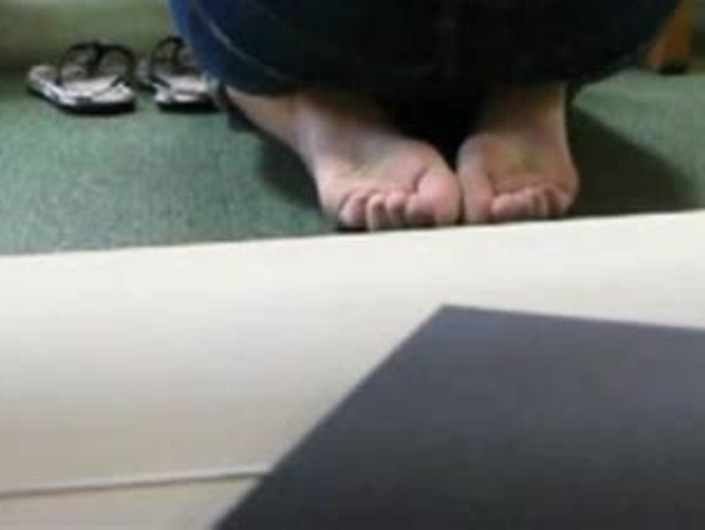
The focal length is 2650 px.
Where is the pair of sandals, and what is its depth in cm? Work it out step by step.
Position in the image: (122, 78)
Edge pixels: (29, 80), (211, 80)
Span in pixels = 211 − 29 = 182 px
Physical span ≈ 17.8 cm
Depth = focal length × physical span ÷ span in pixels = 2650 × 17.8 ÷ 182 = 259.2 cm
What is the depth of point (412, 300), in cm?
154.4
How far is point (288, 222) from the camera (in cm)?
203.6
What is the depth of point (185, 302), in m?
1.549
